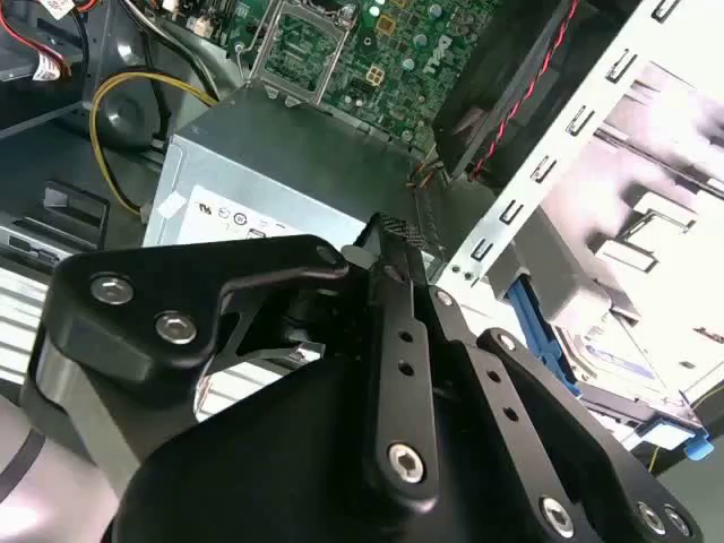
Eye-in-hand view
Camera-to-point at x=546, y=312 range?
26.3 cm
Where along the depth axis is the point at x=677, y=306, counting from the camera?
42.8 cm
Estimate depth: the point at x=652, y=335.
44.9 cm
